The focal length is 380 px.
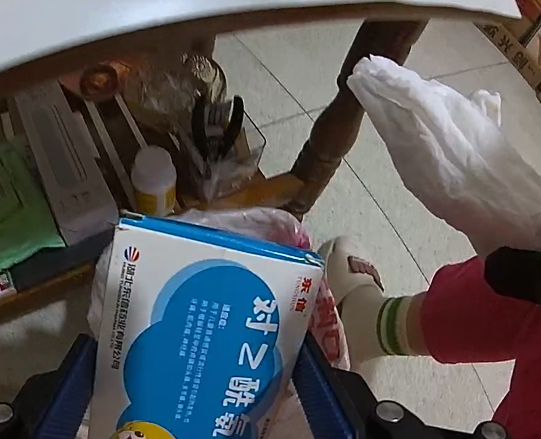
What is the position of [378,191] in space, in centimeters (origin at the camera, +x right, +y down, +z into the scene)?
(23.3, -6.1, 78.8)

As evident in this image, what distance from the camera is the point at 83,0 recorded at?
0.316 ft

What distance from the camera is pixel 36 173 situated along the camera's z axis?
0.360 meters

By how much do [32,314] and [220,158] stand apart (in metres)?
0.383

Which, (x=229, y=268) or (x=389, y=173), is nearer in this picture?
(x=229, y=268)

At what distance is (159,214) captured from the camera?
1.371ft

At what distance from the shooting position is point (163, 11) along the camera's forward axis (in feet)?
0.349

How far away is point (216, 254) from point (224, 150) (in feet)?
1.151

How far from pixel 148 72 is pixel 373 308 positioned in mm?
464

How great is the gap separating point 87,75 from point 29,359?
448 millimetres

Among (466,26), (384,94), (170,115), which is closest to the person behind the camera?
(384,94)

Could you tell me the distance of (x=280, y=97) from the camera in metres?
0.843

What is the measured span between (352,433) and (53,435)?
68mm

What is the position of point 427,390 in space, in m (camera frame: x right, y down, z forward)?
(0.308, 0.307, 0.614)

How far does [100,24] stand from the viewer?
97 millimetres

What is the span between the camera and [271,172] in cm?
73.2

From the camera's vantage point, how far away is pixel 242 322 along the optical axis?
0.333 feet

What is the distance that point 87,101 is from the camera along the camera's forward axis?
50.2cm

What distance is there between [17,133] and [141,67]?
8.15 inches

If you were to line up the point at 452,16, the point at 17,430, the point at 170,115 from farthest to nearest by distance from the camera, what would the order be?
the point at 170,115 > the point at 452,16 > the point at 17,430

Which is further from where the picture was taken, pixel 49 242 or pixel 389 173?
pixel 389 173

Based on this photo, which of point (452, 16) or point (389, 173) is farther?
point (389, 173)

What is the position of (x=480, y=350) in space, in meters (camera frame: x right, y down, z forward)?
(0.239, 0.135, 0.352)
